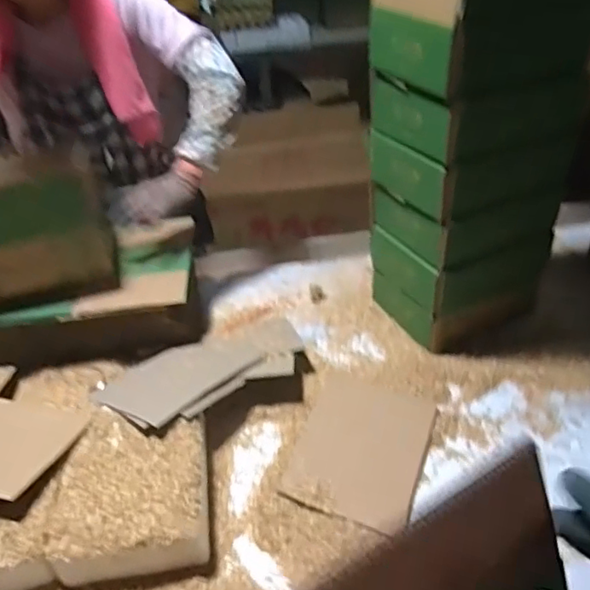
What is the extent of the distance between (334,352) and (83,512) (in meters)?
0.507

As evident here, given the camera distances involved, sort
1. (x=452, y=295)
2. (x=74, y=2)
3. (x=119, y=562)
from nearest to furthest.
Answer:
(x=119, y=562)
(x=452, y=295)
(x=74, y=2)

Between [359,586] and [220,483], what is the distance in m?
0.576

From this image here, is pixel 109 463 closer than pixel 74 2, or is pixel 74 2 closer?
pixel 109 463

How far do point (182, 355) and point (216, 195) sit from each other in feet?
3.648

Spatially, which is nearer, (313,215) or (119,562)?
(119,562)

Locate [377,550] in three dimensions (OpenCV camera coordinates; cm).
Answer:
(4.4, 13.7, 31.1)

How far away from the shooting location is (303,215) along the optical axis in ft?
6.898

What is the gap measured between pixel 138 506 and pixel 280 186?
148.7 cm

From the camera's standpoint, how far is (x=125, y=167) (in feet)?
3.993

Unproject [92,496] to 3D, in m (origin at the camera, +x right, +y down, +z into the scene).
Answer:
(-0.264, 0.263, 0.764)

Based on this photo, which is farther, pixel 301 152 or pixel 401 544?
pixel 301 152

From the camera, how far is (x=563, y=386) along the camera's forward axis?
0.972 m

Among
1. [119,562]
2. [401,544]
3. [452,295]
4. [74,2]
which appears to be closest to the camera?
[401,544]

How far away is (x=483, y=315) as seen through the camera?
1.020 metres

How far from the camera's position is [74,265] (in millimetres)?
1011

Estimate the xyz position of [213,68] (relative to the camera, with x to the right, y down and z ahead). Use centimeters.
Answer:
(-15.6, -43.5, 111.4)

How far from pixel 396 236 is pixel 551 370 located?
14.01 inches

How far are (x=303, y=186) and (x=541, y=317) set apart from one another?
114.0 cm

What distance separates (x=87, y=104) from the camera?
1.144 m

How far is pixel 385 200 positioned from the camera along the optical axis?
101.8 cm

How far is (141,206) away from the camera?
1060mm

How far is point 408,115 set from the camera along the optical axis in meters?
0.877
